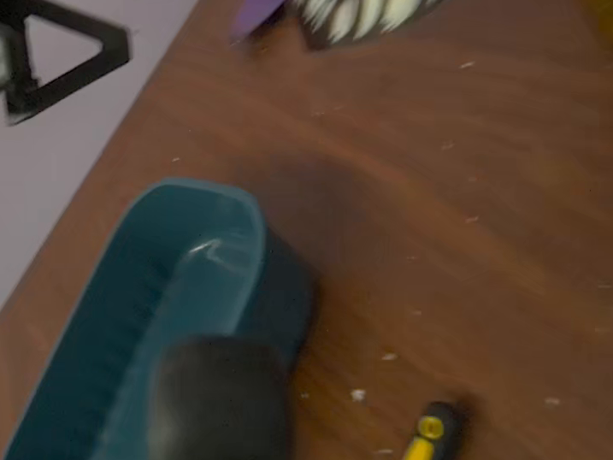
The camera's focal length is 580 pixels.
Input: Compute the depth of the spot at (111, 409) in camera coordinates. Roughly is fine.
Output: 41 centimeters
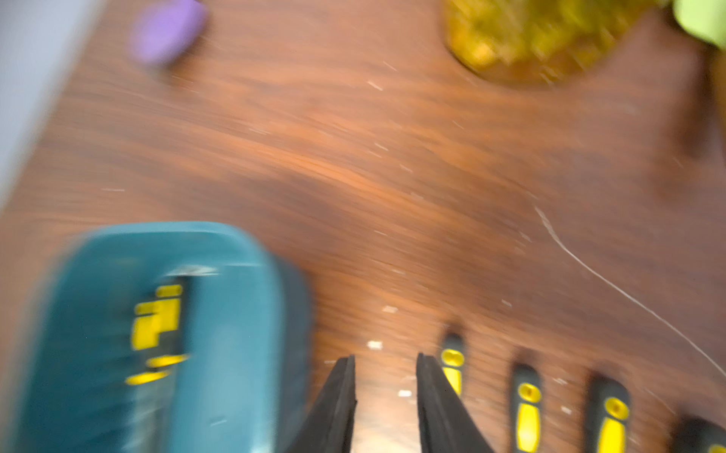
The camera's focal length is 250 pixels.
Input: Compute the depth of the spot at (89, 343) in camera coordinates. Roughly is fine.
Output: 18 centimeters
